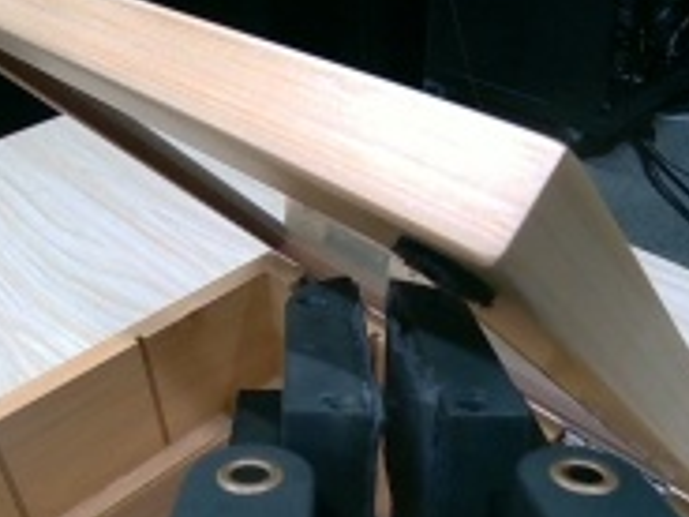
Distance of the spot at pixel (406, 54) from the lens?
196.3 centimetres.
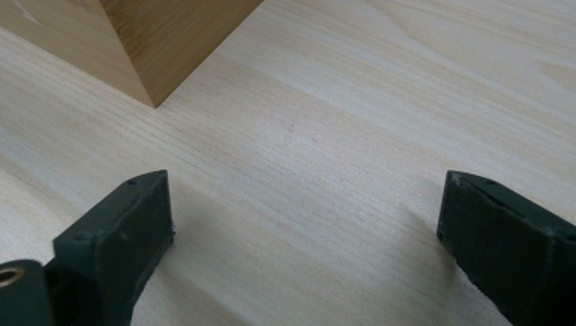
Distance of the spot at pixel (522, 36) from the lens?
15.1 centimetres.
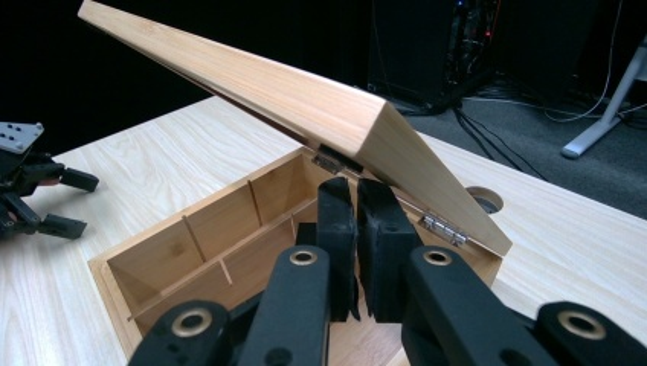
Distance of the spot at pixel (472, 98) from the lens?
205.2 centimetres.
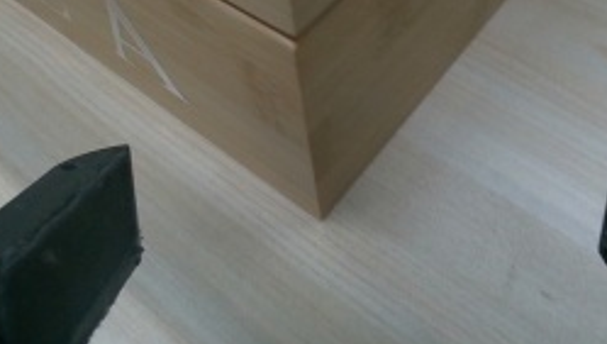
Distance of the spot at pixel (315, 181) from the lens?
13.2 centimetres.
